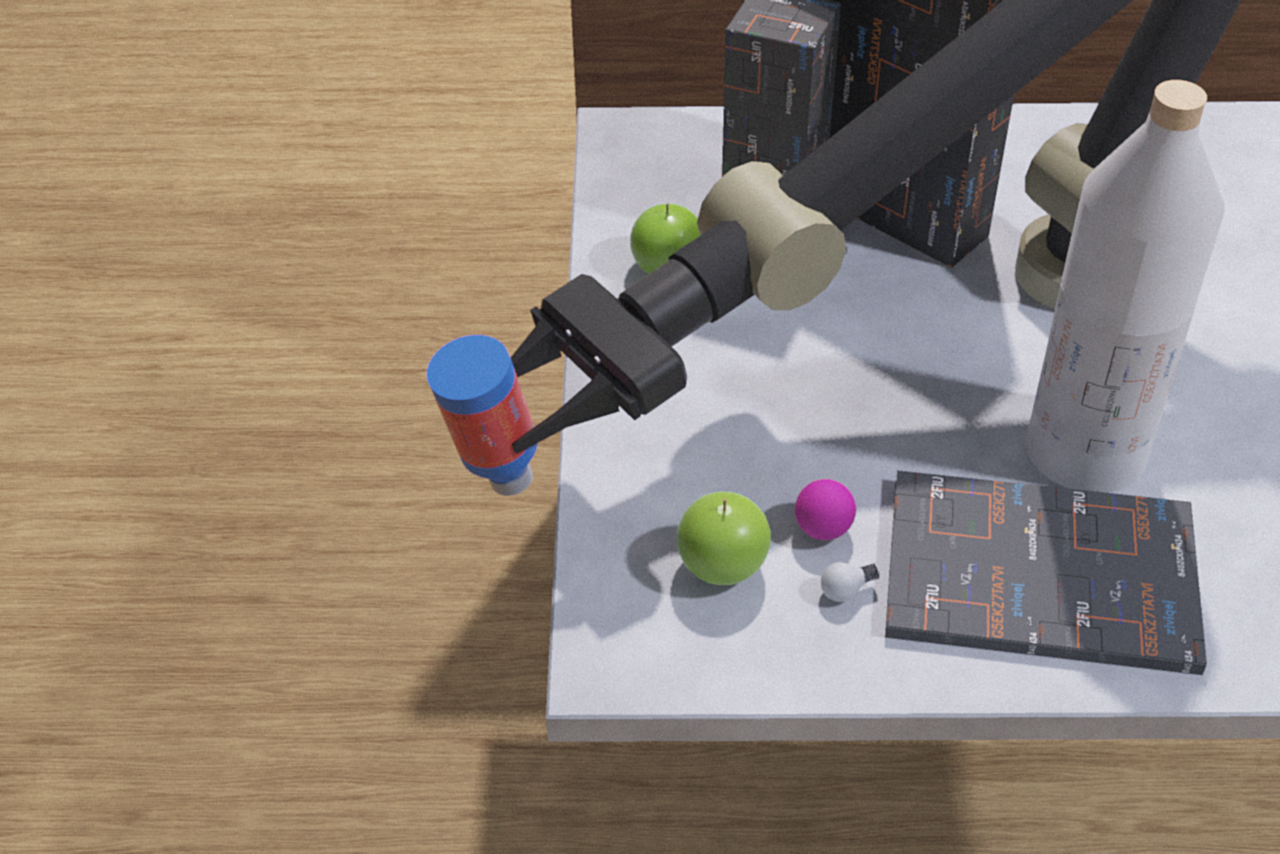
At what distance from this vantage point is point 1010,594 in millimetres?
1101

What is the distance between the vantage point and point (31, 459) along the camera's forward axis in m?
2.093

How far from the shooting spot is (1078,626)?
3.549 ft

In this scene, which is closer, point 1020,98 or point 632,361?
point 632,361

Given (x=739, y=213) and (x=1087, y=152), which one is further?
(x=1087, y=152)

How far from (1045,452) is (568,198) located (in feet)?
4.516

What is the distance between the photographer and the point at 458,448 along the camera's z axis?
3.545ft

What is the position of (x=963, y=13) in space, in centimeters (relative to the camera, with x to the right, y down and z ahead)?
(23.6, -30.1, 119.5)

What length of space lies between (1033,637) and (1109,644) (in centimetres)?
4.9

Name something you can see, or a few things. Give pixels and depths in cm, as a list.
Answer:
- box (778,81): 125.0 cm
- bottle (483,410): 103.7 cm

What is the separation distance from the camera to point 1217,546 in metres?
1.143

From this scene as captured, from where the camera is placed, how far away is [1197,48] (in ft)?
3.875

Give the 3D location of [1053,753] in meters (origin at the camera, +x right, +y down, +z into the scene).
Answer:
(0.446, 0.352, 1.771)

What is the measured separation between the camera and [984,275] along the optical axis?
1.344 metres

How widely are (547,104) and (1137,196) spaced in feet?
5.605

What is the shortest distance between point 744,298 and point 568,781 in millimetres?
793

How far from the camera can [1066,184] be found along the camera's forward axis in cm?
125.2

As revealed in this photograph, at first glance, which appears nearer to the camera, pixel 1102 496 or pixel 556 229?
pixel 1102 496
